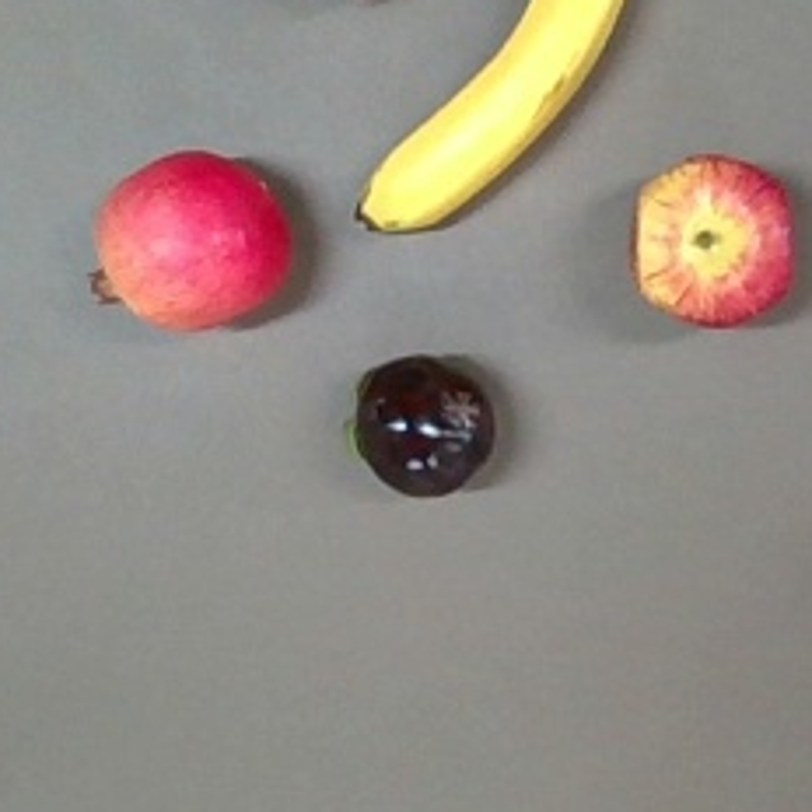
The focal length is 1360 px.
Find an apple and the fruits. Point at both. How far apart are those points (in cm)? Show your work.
Apple: pixel (715, 239), depth ~ 53.4 cm
Fruits: pixel (425, 428), depth ~ 56.7 cm
Difference in the image plane ~ 13.9 cm
Depth difference = 56.7 - 53.4 = 3.3 cm
Total distance = sqrt(difference in the image plane**2 + depth difference**2) = sqrt(13.9**2 + 3.3**2) = 14.3 cm
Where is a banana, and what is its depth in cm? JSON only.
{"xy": [519, 50], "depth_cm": 56.0}
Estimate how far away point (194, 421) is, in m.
0.628
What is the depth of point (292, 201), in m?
0.613
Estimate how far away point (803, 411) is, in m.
0.596
